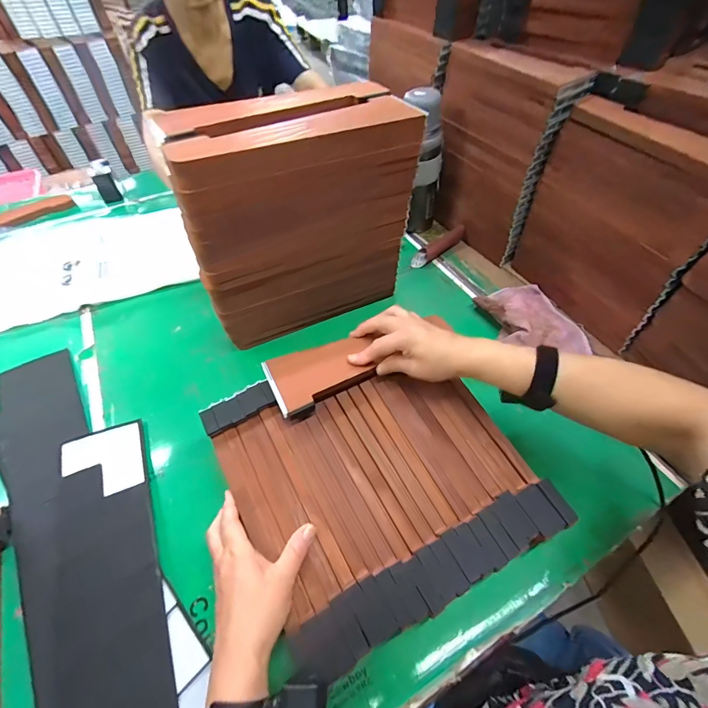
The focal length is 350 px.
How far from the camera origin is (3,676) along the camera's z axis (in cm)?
33.7

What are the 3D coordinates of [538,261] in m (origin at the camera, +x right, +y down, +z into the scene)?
(0.320, -0.160, 0.614)

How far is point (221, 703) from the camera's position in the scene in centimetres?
26.2

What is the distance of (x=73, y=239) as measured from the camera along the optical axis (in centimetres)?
71.7

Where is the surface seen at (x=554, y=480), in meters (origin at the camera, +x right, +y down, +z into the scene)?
(0.261, 0.164, 0.460)

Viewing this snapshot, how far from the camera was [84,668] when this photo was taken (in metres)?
0.332

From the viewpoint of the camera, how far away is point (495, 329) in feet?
1.991

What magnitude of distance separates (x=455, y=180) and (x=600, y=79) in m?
0.244

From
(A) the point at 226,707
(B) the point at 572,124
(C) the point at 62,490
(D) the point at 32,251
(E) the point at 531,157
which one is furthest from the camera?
(D) the point at 32,251

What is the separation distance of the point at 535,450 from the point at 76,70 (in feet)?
7.976

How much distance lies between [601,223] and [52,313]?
904 mm

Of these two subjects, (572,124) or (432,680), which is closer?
(432,680)

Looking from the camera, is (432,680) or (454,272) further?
(454,272)

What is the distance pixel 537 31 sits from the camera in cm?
57.1

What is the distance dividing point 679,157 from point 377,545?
0.529 metres

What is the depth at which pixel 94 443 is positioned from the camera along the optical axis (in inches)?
18.51

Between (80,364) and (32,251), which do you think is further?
(32,251)

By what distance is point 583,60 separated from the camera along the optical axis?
524 mm

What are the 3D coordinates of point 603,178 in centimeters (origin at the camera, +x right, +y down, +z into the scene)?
(33.7, -23.8, 47.9)

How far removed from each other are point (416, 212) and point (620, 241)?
38.7cm

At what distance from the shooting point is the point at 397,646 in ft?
1.175

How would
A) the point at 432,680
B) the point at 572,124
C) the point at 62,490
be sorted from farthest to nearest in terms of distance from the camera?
the point at 572,124 > the point at 62,490 > the point at 432,680

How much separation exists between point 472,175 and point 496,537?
58.6 centimetres
